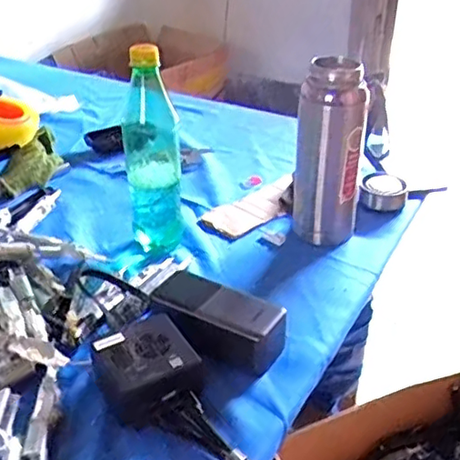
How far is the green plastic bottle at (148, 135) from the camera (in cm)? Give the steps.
Edges: (146, 42), (156, 253)
Real size ≈ 24.4 cm
Apparent size = √((156 - 146)² + (253 - 42)²) = 211 px
Focal length ≈ 610 px
Depth = focal length × real size / apparent size = 610 × 24.4 / 211 = 70.5 cm
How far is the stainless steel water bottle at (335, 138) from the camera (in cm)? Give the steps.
Edges: (340, 56), (317, 246)
Real size ≈ 23.3 cm
Apparent size = √((340 - 317)² + (246 - 56)²) = 191 px
Depth = focal length × real size / apparent size = 610 × 23.3 / 191 = 74.4 cm
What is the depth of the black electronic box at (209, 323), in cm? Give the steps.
Edges: (149, 294), (283, 349)
Real size ≈ 14.2 cm
Apparent size = √((283 - 149)² + (349 - 294)²) = 145 px
Depth = focal length × real size / apparent size = 610 × 14.2 / 145 = 59.7 cm
